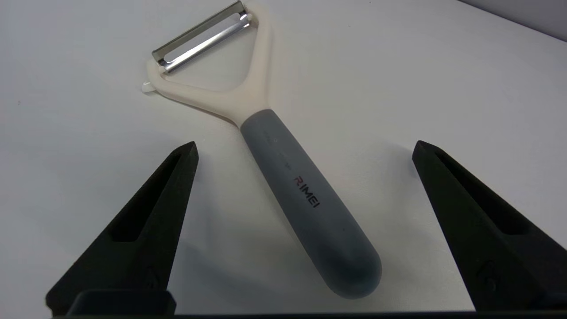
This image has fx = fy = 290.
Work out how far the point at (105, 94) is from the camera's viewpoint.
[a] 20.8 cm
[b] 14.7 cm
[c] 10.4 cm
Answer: [b] 14.7 cm
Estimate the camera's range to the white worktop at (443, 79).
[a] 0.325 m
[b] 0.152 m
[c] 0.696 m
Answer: [b] 0.152 m
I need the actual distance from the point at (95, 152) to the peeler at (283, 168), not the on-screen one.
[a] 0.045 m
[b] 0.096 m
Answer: [b] 0.096 m
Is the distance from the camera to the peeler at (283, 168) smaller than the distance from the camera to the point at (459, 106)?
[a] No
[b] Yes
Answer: [b] Yes
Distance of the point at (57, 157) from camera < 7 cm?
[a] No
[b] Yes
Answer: [a] No
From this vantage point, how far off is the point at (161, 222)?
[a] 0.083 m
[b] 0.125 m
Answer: [a] 0.083 m
